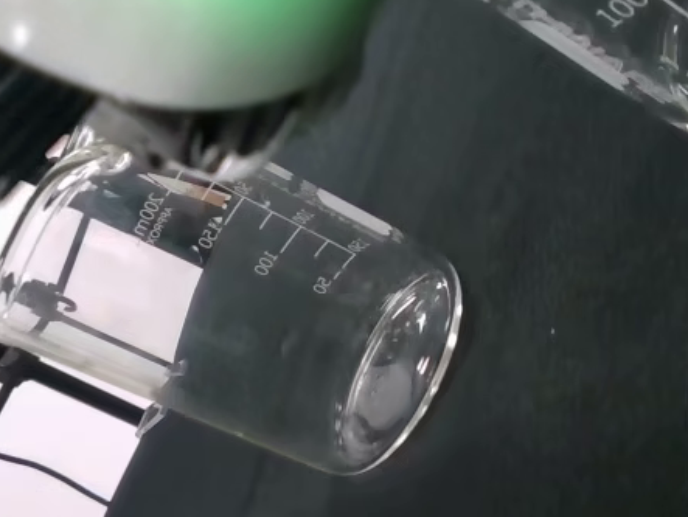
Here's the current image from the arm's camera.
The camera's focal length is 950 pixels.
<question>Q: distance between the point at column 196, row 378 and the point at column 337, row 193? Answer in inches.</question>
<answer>7.1 in</answer>
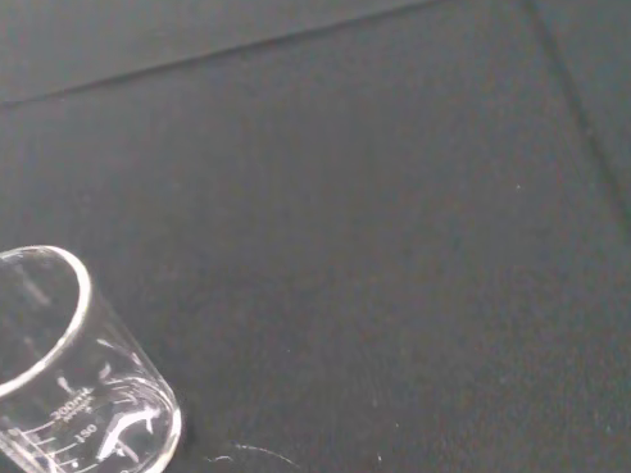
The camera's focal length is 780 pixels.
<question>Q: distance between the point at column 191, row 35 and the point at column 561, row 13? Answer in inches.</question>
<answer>9.8 in</answer>
